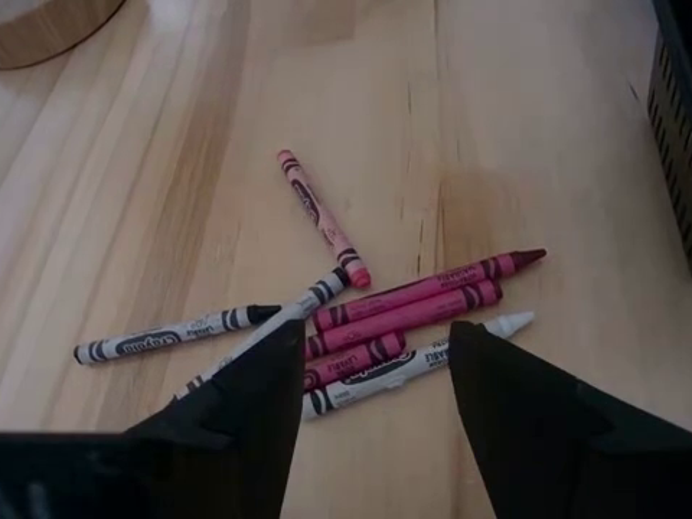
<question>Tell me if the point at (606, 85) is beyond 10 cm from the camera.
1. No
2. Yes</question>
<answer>2</answer>
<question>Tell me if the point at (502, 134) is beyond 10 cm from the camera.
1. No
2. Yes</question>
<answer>2</answer>
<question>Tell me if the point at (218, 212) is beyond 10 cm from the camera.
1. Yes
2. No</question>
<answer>1</answer>
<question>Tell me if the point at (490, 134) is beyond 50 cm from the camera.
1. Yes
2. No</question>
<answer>2</answer>
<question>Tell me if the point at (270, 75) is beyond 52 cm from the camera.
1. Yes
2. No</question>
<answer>2</answer>
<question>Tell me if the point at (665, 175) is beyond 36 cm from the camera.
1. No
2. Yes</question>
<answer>1</answer>
